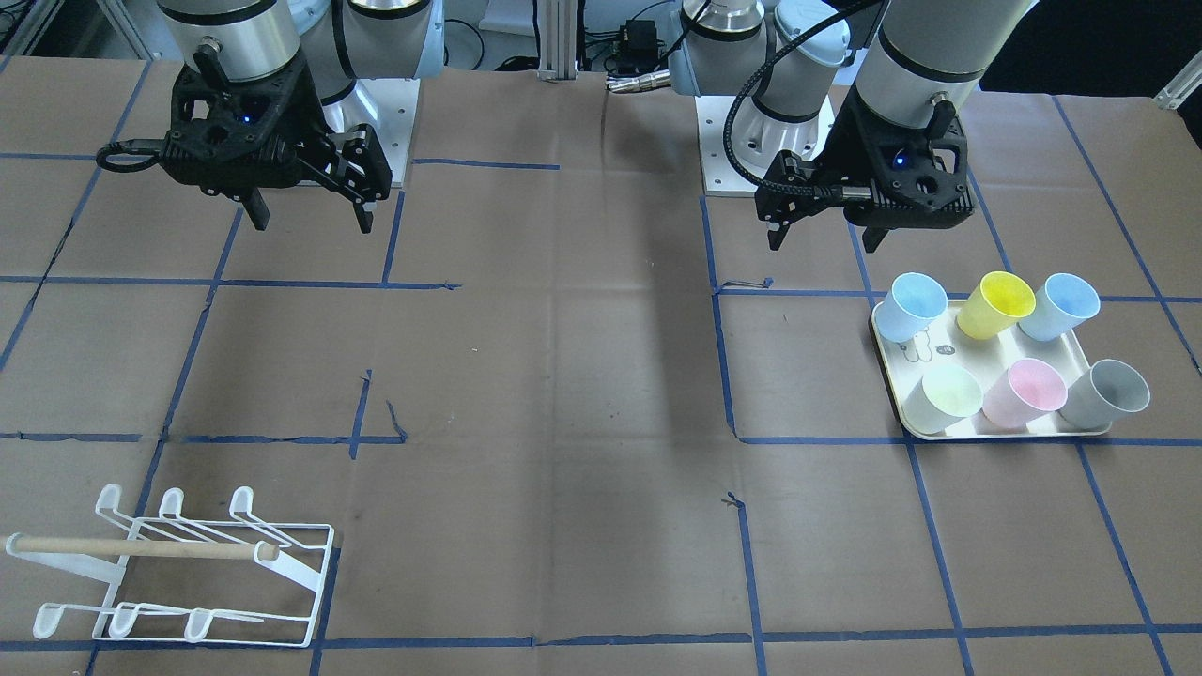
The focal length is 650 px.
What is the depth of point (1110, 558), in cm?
81.2
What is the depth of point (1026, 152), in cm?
116.2
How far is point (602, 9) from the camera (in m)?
2.357
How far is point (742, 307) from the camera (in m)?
0.976
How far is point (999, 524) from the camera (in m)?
0.830
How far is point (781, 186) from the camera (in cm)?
53.6
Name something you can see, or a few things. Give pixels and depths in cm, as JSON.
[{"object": "grey cup", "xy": [1112, 390], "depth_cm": 87.9}, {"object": "aluminium frame post", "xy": [558, 18], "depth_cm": 108.7}]
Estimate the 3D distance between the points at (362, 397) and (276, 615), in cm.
27.4
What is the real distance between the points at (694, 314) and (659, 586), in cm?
38.4
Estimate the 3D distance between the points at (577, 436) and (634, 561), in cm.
17.5
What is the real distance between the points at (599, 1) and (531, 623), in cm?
226.7
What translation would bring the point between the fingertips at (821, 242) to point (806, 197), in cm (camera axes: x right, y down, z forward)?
-3.4, -2.9, -6.3
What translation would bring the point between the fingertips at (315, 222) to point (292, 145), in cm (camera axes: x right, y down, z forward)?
3.3, -3.7, -11.3
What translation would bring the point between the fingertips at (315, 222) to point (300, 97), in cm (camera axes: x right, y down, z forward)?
4.7, -6.6, -13.0
